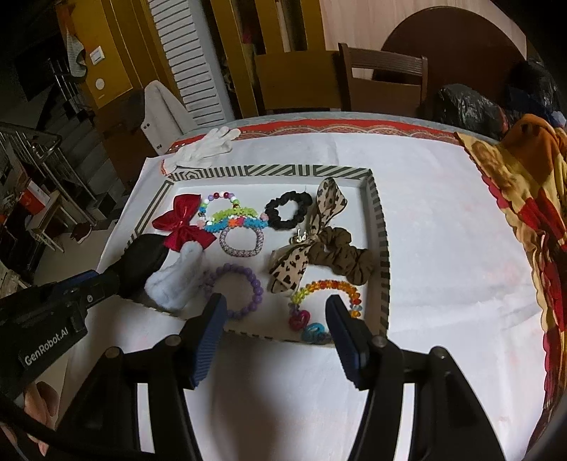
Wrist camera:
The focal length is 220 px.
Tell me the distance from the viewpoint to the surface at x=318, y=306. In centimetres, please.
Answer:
around 21.3 centimetres
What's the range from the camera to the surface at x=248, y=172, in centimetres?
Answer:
around 31.4 centimetres
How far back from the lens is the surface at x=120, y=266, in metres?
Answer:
around 0.221 metres
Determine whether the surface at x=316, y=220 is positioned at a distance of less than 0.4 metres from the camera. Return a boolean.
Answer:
true
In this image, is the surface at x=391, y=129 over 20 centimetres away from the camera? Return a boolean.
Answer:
true
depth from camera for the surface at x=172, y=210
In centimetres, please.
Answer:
around 30.7 centimetres
